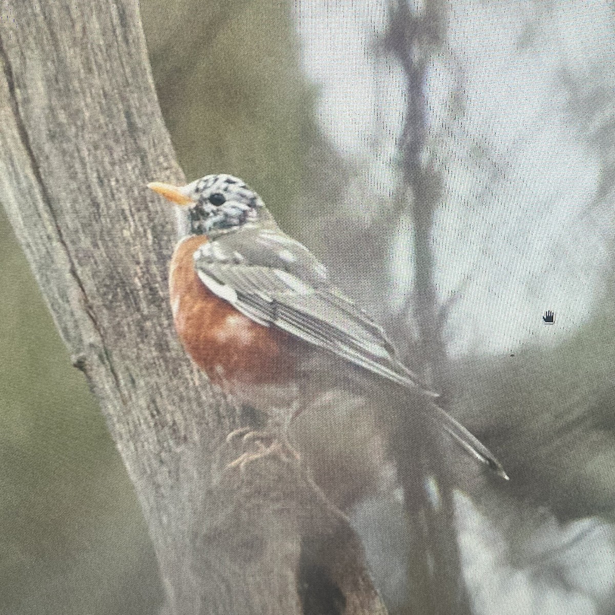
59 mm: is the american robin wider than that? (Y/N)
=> Y
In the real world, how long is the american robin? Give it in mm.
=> about 230 mm
